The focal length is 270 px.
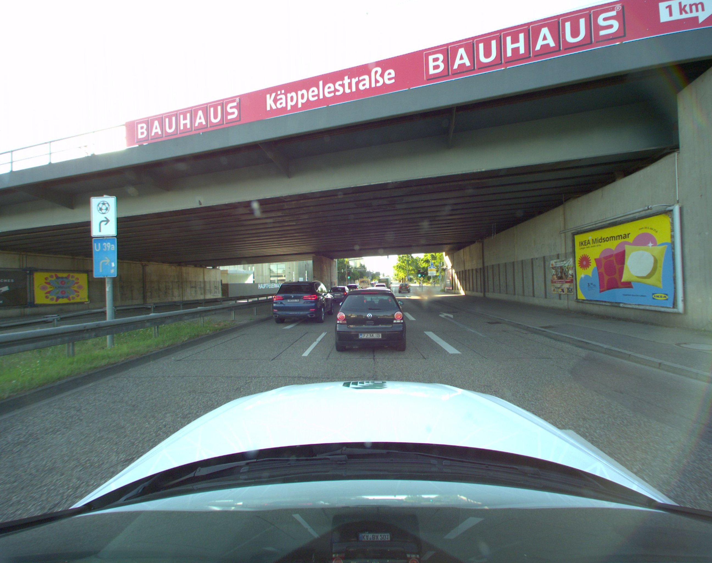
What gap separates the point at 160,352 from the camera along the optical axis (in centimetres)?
592

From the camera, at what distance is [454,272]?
30.4 m

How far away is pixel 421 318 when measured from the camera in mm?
12057

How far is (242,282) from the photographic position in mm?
50436

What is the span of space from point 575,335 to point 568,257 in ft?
19.5

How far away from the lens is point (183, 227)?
1516 centimetres

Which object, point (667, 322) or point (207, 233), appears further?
point (207, 233)

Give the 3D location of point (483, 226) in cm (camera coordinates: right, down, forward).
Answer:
(827, -358, 1797)

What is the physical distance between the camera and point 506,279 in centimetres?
1700

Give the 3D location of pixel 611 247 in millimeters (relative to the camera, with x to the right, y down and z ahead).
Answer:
(8325, -1053, 8860)

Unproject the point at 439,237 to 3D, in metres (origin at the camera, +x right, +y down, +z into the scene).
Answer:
(6.49, -3.47, 22.03)

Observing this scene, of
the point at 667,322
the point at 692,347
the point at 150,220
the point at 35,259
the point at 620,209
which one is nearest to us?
the point at 692,347

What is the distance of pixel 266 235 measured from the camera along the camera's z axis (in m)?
18.7

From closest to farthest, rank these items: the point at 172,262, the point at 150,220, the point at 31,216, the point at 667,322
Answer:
1. the point at 667,322
2. the point at 150,220
3. the point at 31,216
4. the point at 172,262

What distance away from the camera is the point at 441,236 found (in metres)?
21.3

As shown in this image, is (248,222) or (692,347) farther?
(248,222)

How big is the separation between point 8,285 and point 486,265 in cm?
3478

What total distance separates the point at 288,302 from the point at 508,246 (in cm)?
1400

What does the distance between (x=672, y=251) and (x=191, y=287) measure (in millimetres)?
43196

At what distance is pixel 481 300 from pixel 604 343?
1257cm

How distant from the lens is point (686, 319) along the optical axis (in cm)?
677

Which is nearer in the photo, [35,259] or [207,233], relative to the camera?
[207,233]

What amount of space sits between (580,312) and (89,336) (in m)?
14.6
